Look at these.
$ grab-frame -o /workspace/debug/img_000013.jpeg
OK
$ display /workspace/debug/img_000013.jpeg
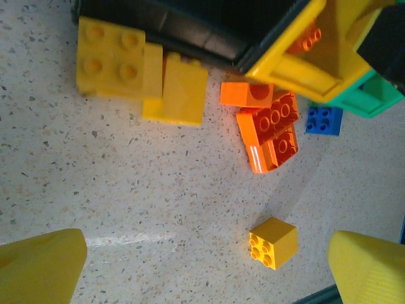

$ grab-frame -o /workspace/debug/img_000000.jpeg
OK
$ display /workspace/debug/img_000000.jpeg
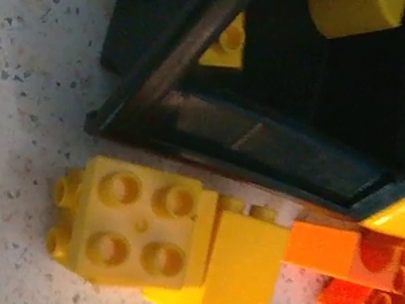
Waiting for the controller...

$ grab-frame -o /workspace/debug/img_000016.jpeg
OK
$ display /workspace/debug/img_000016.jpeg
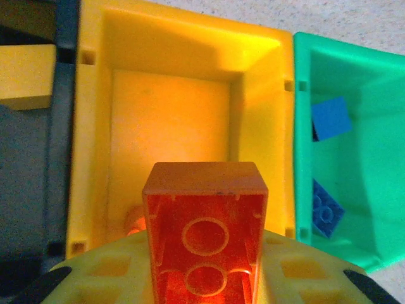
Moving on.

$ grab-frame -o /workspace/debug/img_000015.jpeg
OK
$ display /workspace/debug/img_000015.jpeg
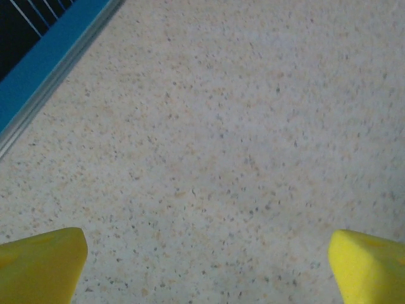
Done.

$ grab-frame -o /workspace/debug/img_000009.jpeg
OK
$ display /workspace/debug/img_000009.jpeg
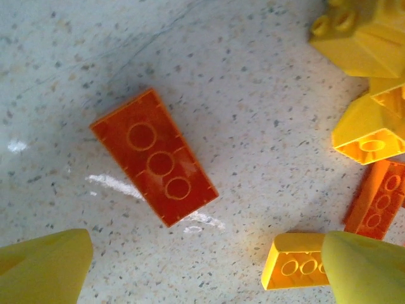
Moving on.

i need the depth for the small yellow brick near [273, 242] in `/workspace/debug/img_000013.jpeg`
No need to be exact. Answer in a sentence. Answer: The depth of the small yellow brick near [273, 242] in `/workspace/debug/img_000013.jpeg` is 24 cm.
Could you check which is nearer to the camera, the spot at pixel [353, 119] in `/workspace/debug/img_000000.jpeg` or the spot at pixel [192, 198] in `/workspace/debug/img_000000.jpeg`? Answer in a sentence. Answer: Between the spot at pixel [192, 198] in `/workspace/debug/img_000000.jpeg` and the spot at pixel [353, 119] in `/workspace/debug/img_000000.jpeg`, the nearer to the camera turns out to be the spot at pixel [192, 198] in `/workspace/debug/img_000000.jpeg`.
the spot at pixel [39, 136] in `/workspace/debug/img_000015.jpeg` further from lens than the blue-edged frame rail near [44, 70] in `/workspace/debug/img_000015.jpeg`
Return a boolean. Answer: false
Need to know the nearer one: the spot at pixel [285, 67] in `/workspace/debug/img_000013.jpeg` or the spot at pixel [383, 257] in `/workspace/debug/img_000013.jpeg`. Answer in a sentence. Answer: Measured from the camera, the closer of the spot at pixel [285, 67] in `/workspace/debug/img_000013.jpeg` and the spot at pixel [383, 257] in `/workspace/debug/img_000013.jpeg` is the spot at pixel [383, 257] in `/workspace/debug/img_000013.jpeg`.
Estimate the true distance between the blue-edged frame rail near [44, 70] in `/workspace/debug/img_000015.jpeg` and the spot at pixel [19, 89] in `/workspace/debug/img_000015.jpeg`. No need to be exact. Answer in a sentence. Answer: The 3D distance between the blue-edged frame rail near [44, 70] in `/workspace/debug/img_000015.jpeg` and the spot at pixel [19, 89] in `/workspace/debug/img_000015.jpeg` comes to 3 cm.
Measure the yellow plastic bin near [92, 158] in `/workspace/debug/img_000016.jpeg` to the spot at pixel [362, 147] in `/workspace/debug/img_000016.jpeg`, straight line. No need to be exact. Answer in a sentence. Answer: The estimated distance from the spot at pixel [362, 147] in `/workspace/debug/img_000016.jpeg` to the yellow plastic bin near [92, 158] in `/workspace/debug/img_000016.jpeg` is 23 cm.
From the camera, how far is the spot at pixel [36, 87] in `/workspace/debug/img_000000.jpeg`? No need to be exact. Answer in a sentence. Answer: The spot at pixel [36, 87] in `/workspace/debug/img_000000.jpeg` lies at roughly 16 cm from the camera.
